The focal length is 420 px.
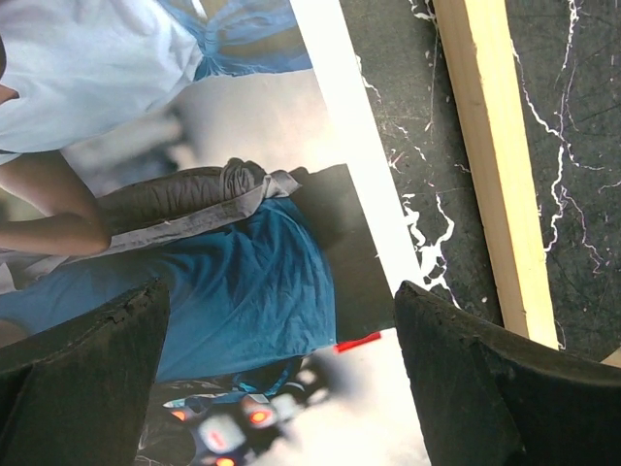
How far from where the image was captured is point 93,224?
15.5 centimetres

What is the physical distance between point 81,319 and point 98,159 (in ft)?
0.23

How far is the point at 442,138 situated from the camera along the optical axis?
18.4 centimetres

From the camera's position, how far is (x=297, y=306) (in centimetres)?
19.1

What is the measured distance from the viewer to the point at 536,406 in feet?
0.22

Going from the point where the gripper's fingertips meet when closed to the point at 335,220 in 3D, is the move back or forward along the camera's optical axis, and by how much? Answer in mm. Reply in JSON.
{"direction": "forward", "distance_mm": 32}

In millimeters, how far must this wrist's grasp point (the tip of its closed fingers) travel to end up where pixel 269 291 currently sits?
37

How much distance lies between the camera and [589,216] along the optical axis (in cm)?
22.2

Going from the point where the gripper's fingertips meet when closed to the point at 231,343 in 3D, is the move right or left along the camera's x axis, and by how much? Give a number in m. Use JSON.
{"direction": "left", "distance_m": 0.025}

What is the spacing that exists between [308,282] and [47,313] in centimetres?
10.9

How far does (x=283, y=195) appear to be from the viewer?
17.1 centimetres

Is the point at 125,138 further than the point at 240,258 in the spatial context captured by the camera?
No

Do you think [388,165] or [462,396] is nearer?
[462,396]

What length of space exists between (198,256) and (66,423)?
0.317ft

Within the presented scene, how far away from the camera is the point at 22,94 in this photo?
0.13 m

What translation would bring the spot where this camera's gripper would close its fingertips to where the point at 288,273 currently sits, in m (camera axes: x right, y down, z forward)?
(0.001, -0.002, 0.035)

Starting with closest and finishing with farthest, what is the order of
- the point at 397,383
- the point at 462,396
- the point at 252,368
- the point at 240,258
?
the point at 462,396 → the point at 240,258 → the point at 252,368 → the point at 397,383

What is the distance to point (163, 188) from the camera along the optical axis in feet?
0.52

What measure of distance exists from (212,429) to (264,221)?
0.11m

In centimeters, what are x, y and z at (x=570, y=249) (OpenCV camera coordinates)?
(13.6, 0.8, 22.7)

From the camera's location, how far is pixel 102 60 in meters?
0.14

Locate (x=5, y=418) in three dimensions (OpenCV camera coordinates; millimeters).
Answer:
(-46, 28, 60)

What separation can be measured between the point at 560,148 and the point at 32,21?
220 millimetres

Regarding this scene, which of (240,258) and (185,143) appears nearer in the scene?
(185,143)

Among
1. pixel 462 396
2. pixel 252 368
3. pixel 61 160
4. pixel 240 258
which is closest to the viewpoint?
pixel 462 396

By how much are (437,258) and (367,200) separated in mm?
53

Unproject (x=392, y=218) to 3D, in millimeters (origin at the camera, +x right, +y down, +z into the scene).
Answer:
(36, -6, 187)
